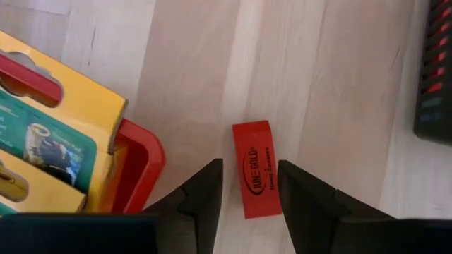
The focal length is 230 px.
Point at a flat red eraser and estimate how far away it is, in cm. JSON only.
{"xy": [257, 168], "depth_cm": 12.0}
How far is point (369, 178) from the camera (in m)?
0.12
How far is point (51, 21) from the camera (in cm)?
13.2
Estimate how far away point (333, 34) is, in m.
0.13
